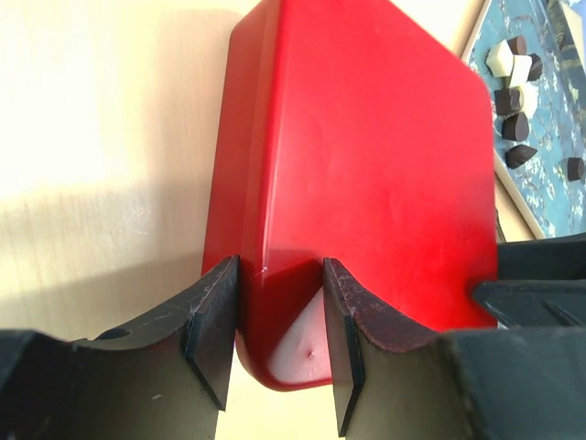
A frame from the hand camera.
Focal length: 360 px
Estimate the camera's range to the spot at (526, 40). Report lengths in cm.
43.9
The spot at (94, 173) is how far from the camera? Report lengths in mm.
157
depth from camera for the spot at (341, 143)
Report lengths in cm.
15.5
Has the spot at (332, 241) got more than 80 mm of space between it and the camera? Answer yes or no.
yes
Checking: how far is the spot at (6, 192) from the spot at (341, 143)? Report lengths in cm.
13.6
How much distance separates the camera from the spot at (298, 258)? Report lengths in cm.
14.0
